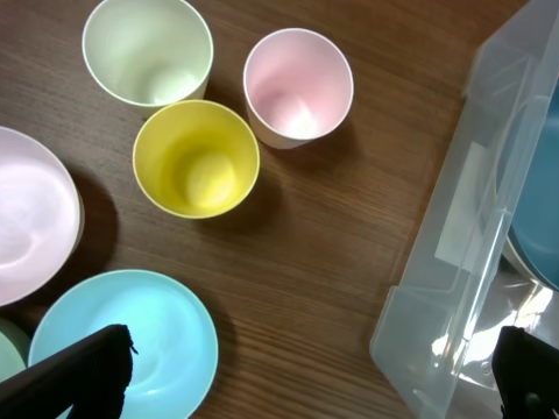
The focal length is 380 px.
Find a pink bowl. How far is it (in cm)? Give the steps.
Pixel: (0, 215)
Endpoints: (13, 129), (13, 302)
Size in pixels = 302 - 129 = 173 px
Real size ≈ 12.0 cm
Distance from the camera = focal length * real size / size in pixels = 380 * 12.0 / 173 = 26.4 cm
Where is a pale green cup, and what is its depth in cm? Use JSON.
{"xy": [147, 49], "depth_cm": 29.1}
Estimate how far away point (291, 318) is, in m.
0.329
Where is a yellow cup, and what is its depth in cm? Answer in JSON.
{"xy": [195, 157], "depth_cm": 31.4}
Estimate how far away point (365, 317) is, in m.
0.344
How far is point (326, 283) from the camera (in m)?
0.338
